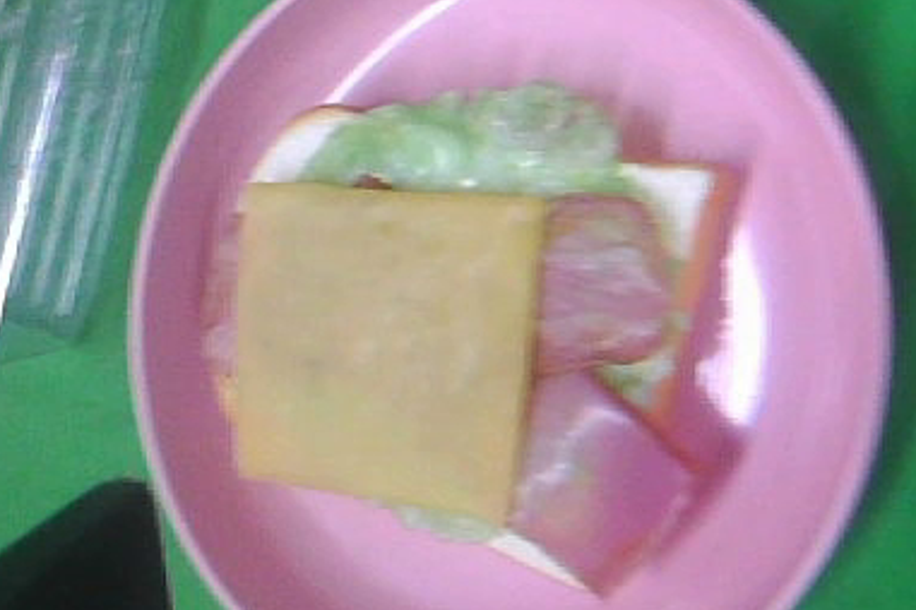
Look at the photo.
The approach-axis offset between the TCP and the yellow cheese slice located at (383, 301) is 18.0 cm.
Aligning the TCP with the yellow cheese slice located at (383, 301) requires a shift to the left.
